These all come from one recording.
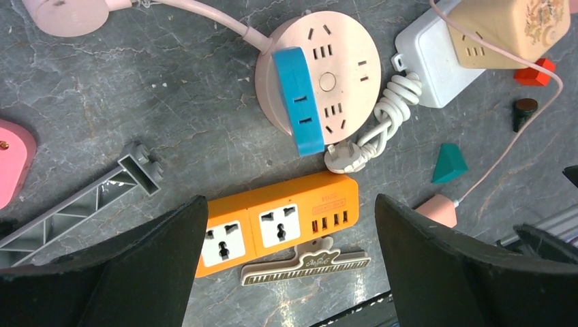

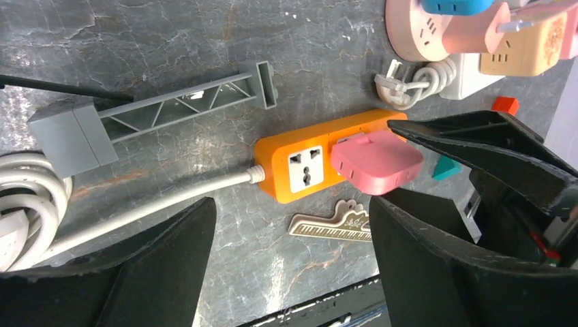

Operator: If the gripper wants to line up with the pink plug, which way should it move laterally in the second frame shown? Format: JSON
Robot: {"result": "right"}
